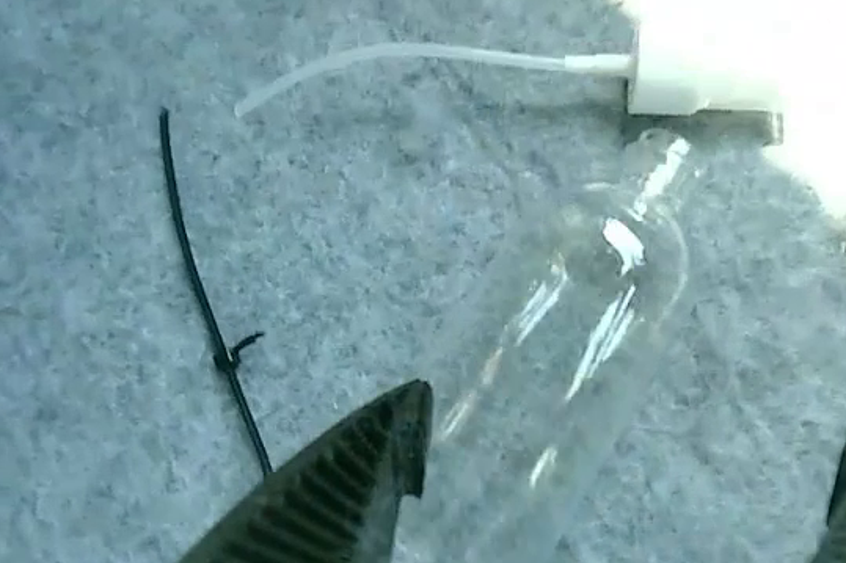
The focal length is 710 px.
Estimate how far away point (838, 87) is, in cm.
17.9
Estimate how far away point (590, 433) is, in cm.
16.2
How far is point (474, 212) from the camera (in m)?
0.181
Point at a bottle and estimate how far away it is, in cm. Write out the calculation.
Pixel: (545, 356)
Edges: (438, 336), (614, 441)
Apparent size = sqrt((614 - 438)^2 + (441 - 336)^2) = 205 px
Real size ≈ 4.9 cm
Distance = focal length * real size / apparent size = 710 * 4.9 / 205 = 17.0 cm
